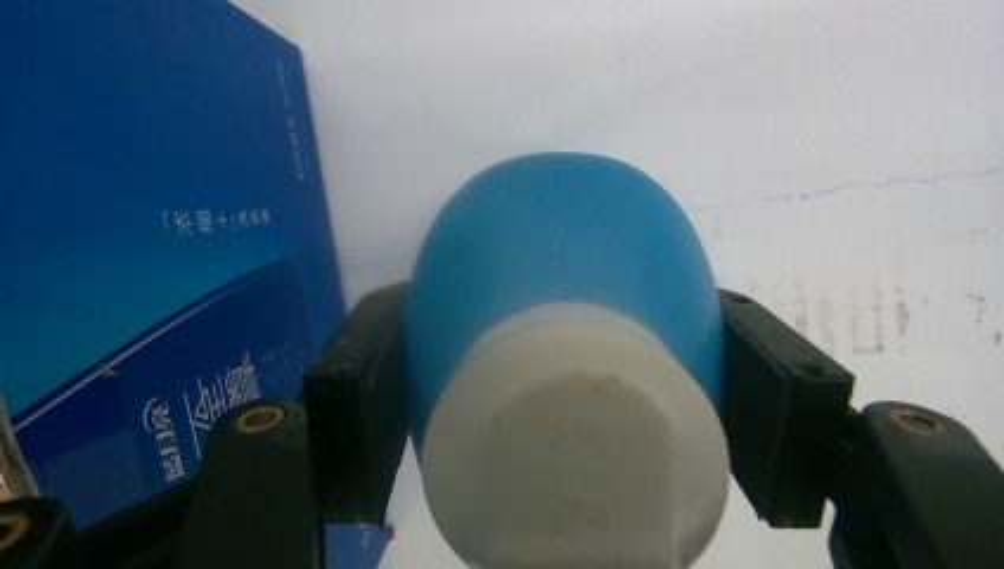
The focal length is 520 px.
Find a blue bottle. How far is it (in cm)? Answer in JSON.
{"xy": [517, 477], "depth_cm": 6.3}
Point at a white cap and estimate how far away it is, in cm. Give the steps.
Position in the image: (576, 454)
Opposite edges: (427, 436), (723, 436)
Size in the image = 723 - 427 = 296 px
Real size ≈ 3.8 cm
Distance from the camera = focal length · real size / size in the image = 520 · 3.8 / 296 = 6.7 cm
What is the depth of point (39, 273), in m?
0.104
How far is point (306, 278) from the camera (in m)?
0.230
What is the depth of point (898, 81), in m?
0.239
